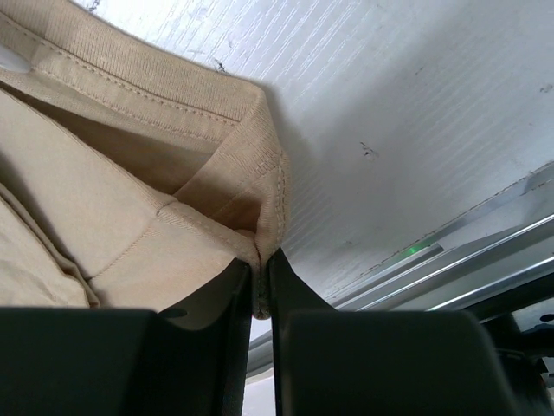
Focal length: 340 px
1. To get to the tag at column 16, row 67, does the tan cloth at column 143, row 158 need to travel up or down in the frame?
up
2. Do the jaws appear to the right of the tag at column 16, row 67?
yep
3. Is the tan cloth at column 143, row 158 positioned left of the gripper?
yep
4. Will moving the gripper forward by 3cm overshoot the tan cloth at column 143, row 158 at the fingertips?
yep
